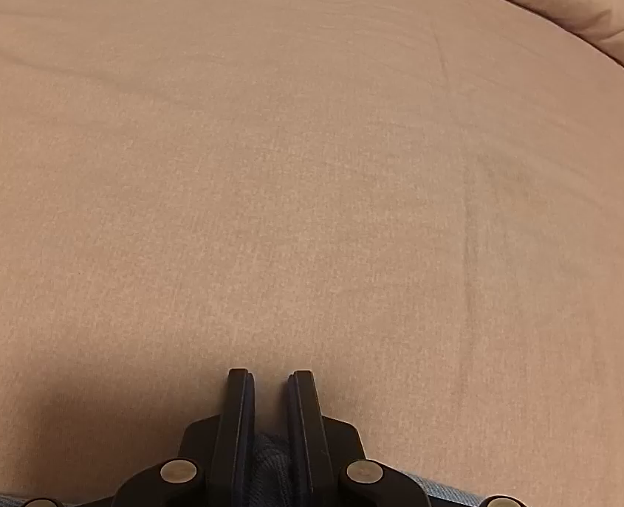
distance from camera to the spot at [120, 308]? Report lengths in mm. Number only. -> 114
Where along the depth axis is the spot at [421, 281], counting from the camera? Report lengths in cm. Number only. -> 14.5
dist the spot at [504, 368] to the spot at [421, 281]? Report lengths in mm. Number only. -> 40
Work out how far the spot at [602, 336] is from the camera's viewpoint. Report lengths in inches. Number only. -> 6.1
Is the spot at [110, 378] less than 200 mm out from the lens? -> Yep.
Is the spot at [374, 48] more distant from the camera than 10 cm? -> Yep.
